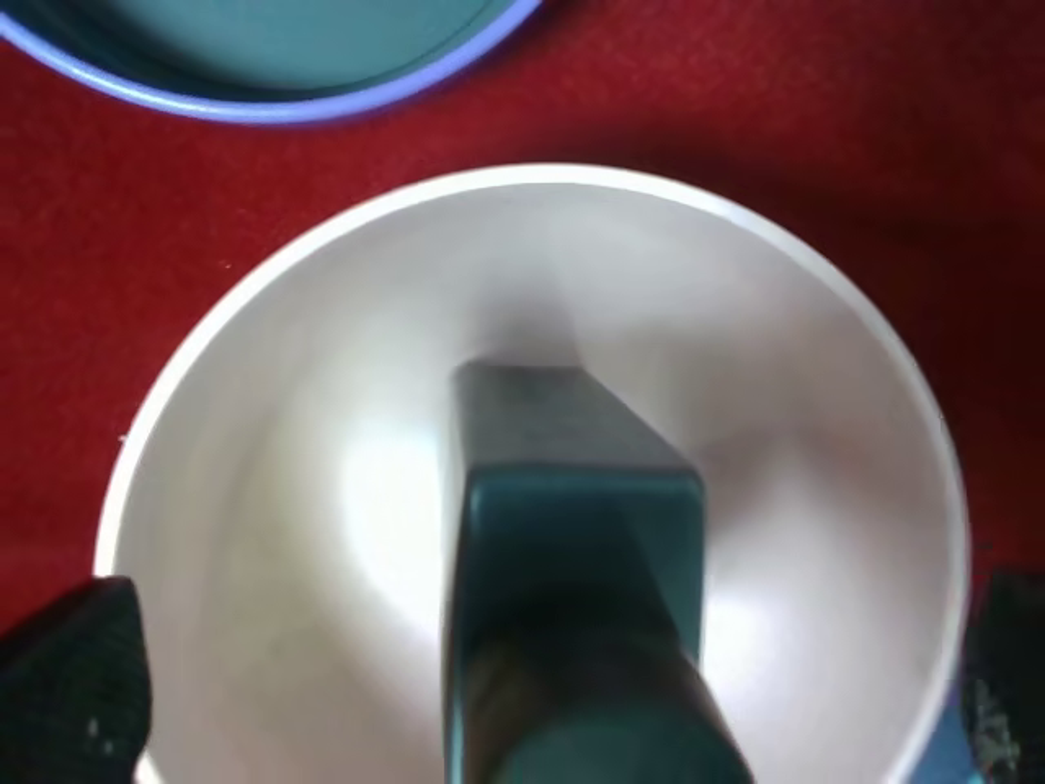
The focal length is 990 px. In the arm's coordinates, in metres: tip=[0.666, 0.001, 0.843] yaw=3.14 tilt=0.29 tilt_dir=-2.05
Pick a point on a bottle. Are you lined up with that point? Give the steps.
Bottle: at (572, 557)
Where the gripper would land: (558, 638)
Error right in the image ≈ 0.004 m
Error up in the image ≈ 0.006 m
Image right, in the arm's axes = (cos(yaw), sin(yaw)) = (cos(3.14), sin(3.14)) = (-1.000, 0.002)
Image up, in the arm's axes = (-sin(yaw), cos(yaw)) = (-0.002, -1.000)
Move = error right × image right + error up × image up = 0.004 × (-1.000, 0.002) + 0.006 × (-0.002, -1.000) = (-0.004, -0.006) m
Target = tip + move = (0.666, 0.001) + (-0.004, -0.006) = (0.662, -0.005) m
Length of the move = √((-0.004)² + (-0.006)²) = 0.007 m
Lined up (within 0.02 m)? 0.007 < 0.02, so yes
